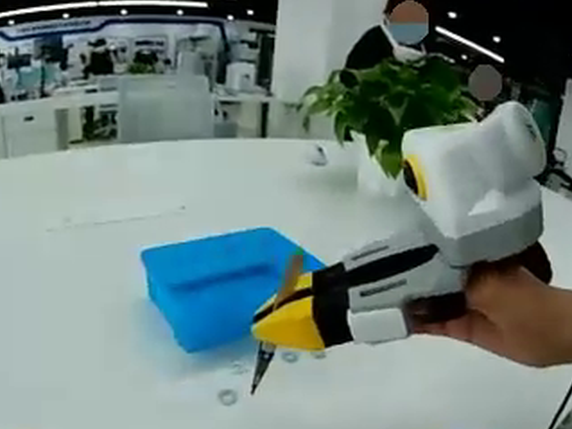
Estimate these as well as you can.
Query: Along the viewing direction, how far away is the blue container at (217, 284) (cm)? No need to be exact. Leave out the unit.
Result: 42
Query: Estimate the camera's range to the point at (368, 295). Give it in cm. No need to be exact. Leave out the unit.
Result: 20
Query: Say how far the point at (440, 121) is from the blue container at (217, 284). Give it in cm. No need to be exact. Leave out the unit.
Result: 53
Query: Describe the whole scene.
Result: A hand holds a white, black and yellow gripper-like device over a white table, with a slim pointed object at its tip. A blue container and a few small ring-shaped items are on the table, and a leafy green plant stands further back. Behind the table are people and a brightly lit indoor space with equipment.
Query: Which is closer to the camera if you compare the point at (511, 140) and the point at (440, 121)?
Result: point at (511, 140)
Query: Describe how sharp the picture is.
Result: Somewhat blurry and low in detail.
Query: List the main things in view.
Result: A hand, a handheld gripper-like device, a slim pointed object, a blue container, small rings, a white table, a green plant, a chair and people in the background.
